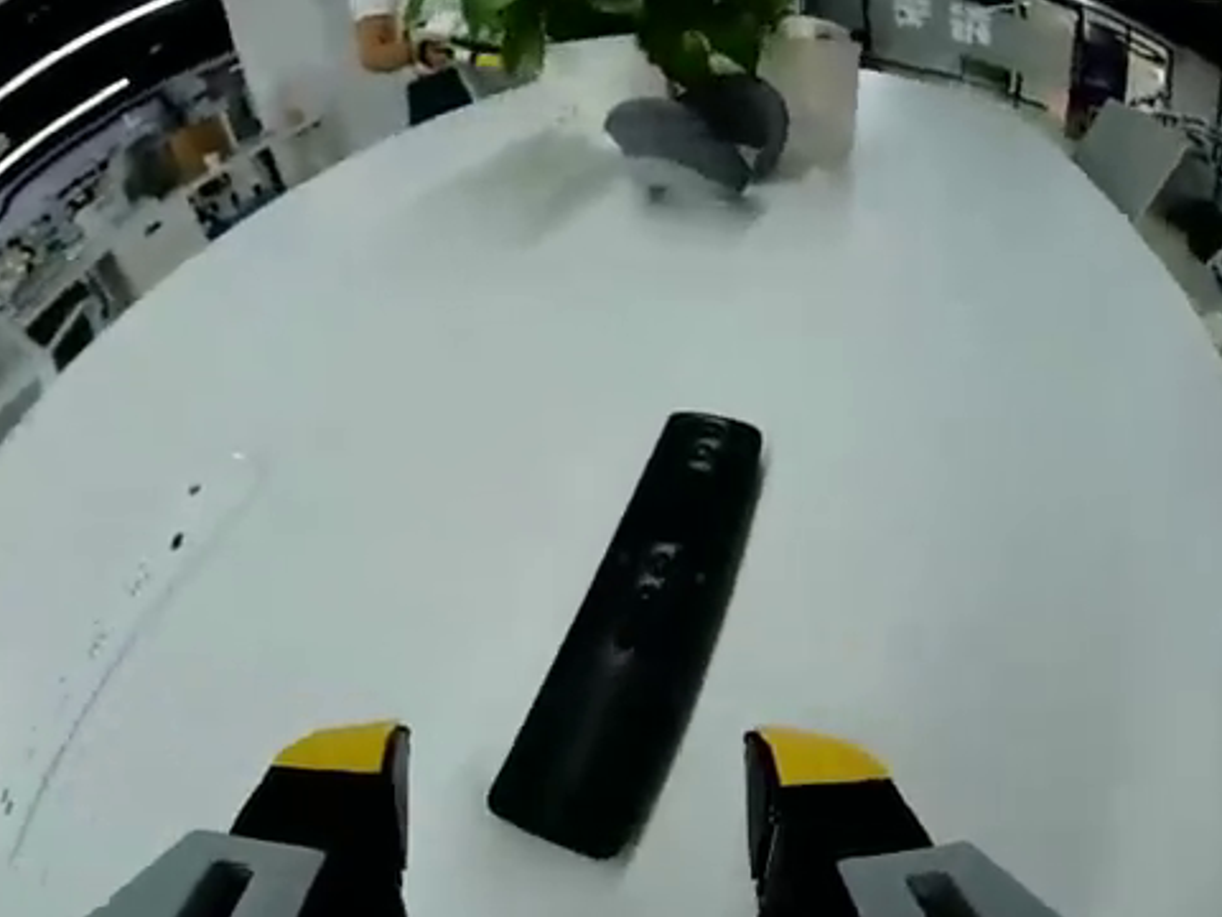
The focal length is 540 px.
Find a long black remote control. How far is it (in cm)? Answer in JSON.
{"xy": [584, 773], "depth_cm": 12.6}
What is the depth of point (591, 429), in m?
0.23
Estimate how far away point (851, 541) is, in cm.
17.2
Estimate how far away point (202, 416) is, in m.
0.29
